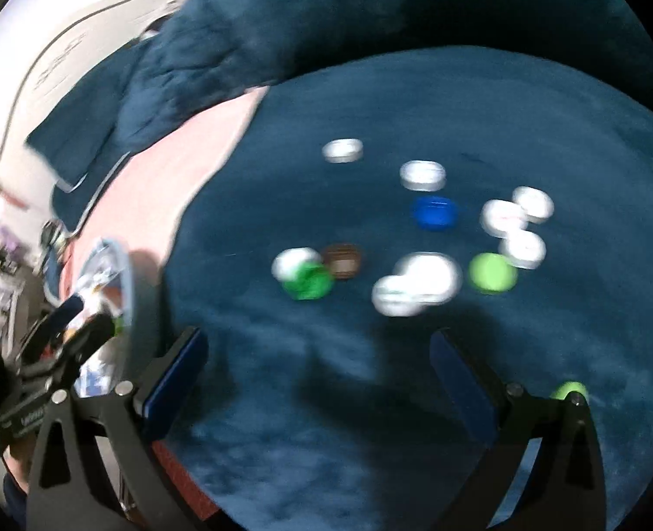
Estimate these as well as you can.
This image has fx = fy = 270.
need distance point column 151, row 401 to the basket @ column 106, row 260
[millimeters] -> 319
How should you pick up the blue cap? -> Grip it gently by its edges.
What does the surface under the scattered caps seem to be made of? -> It seems to be made of a soft, plush fabric, like velvet or fleece.
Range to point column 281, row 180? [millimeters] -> 271
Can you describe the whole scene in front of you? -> Small round caps, mostly white with a few green ones, a blue one and a brown one, are scattered over a dark blue fabric surface. My two dark gripper fingers reach in from the bottom of the view. To the left there is a bin-like container with assorted items in it, next to some pink fabric and other clutter.
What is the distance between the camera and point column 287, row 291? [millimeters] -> 216
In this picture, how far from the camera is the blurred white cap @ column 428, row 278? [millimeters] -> 166
